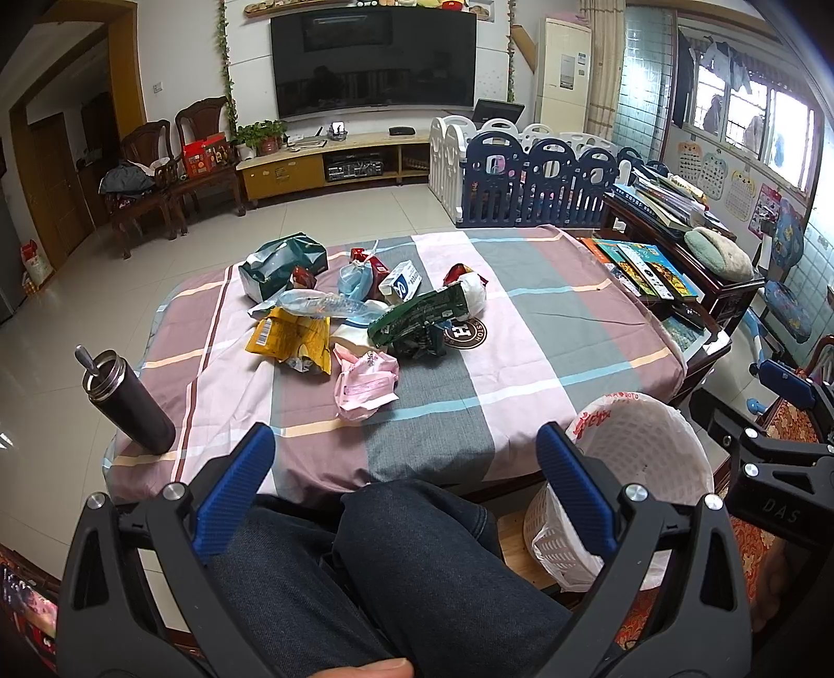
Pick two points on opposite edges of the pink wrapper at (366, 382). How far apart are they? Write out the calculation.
Real size: about 8.2 cm
Edges: (366, 352), (367, 418)
Apparent size = sqrt((367 - 366)^2 + (418 - 352)^2) = 66 px
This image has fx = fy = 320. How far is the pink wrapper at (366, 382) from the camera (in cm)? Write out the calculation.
Distance = focal length * real size / apparent size = 320 * 8.2 / 66 = 39.8 cm
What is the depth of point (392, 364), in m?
0.42
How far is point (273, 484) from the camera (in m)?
0.32
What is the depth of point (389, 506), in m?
0.25
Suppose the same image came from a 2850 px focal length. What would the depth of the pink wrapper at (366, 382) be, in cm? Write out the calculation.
Distance = focal length * real size / apparent size = 2850 * 8.2 / 66 = 354.1 cm
